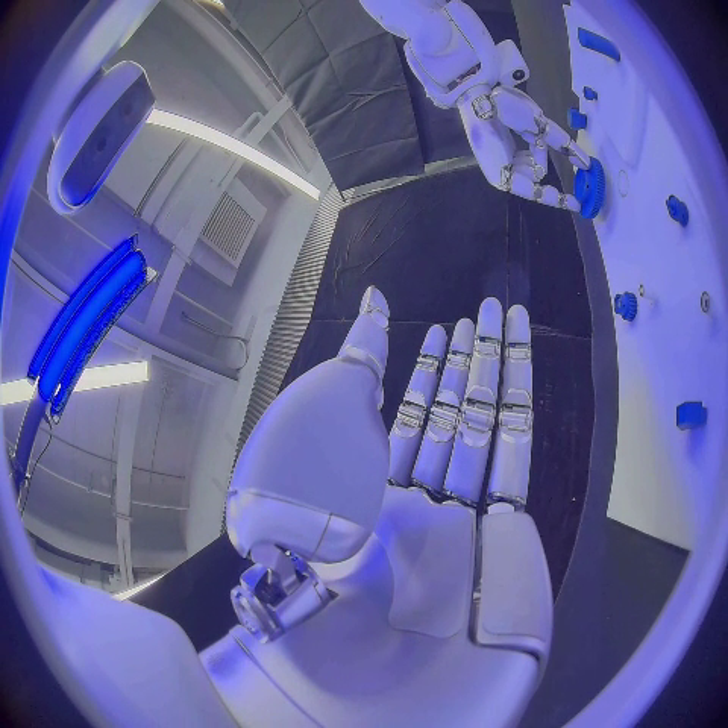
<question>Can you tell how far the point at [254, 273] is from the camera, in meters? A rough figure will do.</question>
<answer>1.99m.</answer>
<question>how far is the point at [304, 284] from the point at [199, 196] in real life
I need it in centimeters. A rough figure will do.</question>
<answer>136cm.</answer>
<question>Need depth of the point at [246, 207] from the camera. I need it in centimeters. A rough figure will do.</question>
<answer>183cm.</answer>
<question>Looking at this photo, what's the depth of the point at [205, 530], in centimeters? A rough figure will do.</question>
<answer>134cm.</answer>
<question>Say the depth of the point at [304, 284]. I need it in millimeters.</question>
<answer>1408mm.</answer>
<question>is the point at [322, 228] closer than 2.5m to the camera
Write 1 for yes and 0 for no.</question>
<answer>1</answer>
